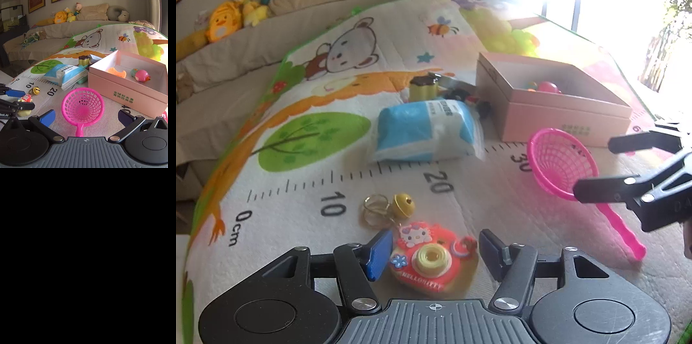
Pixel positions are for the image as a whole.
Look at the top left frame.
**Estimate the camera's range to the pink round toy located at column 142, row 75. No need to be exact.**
26 centimeters

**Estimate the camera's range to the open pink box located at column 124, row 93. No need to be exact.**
19 centimeters

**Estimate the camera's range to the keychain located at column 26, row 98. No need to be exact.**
20 centimeters

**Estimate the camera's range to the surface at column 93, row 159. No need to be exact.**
4 centimeters

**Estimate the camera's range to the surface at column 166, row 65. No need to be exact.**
32 centimeters

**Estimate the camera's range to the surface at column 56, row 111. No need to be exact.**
21 centimeters

